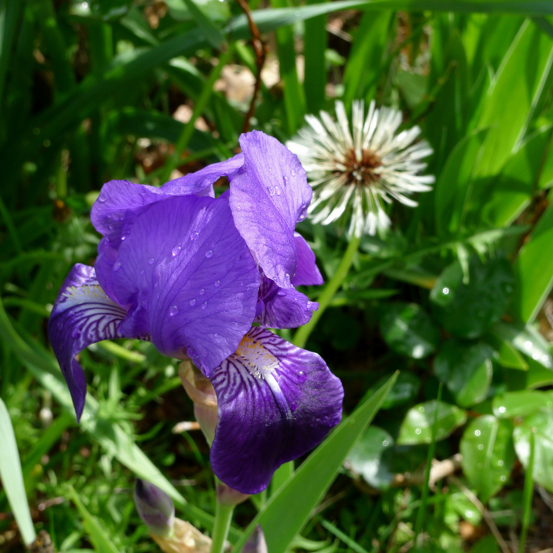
I'm about to grab the dark purple petal tip seen at (270, 408). How wide is it? A rough figure will do.
3 centimeters.
What depth would a depth sensor at the camera report for the dark purple petal tip seen at (270, 408)? A rough figure will do.
22 centimeters.
Would a 3.4 centimeters slot accommodate the purple iris flower widthwise? Yes or no?
No.
Give your best guess for how wide the iris standard petal seen at (187, 280) is. A rough figure will do.
5 centimeters.
Looking at this photo, what's the depth of the purple iris flower? A rough figure will do.
22 centimeters.
